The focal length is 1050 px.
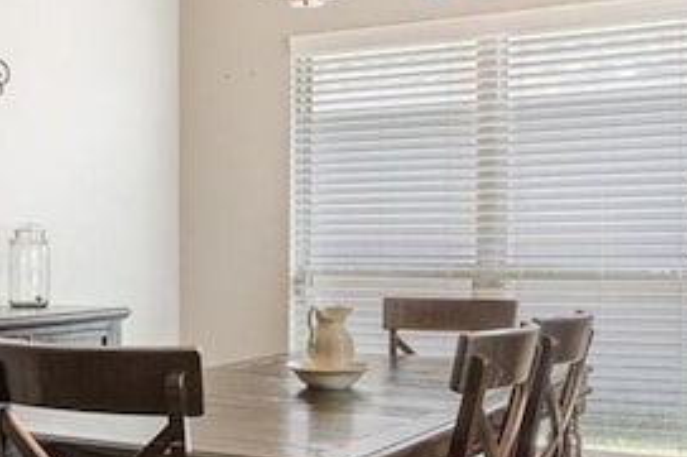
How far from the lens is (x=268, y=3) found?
493cm

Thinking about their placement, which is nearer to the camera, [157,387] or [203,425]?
[157,387]

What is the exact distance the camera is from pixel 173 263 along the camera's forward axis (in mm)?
5080

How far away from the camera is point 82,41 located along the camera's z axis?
14.6ft

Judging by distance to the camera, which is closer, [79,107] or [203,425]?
[203,425]

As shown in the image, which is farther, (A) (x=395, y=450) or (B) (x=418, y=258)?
(B) (x=418, y=258)

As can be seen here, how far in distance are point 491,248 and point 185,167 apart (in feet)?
5.18

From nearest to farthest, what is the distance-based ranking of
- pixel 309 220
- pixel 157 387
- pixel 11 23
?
1. pixel 157 387
2. pixel 11 23
3. pixel 309 220

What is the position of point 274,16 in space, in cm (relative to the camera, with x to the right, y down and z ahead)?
(-33, -99, 492)

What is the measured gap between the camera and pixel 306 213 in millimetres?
4900

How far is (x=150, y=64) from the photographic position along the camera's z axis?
4933 millimetres

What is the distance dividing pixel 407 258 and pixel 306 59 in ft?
3.42

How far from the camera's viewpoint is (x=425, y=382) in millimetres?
2981

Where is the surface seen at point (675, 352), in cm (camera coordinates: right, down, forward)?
(126, 48, 417)

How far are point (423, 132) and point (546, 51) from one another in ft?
2.01

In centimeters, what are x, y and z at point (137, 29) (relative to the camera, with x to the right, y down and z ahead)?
(-96, -93, 484)

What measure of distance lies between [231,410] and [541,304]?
2287 mm

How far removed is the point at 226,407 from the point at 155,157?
8.97 ft

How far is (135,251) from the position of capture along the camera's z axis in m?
4.80

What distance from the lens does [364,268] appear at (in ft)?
15.6

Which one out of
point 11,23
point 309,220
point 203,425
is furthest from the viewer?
point 309,220

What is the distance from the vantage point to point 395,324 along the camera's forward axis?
12.4ft

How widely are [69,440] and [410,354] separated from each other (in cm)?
193
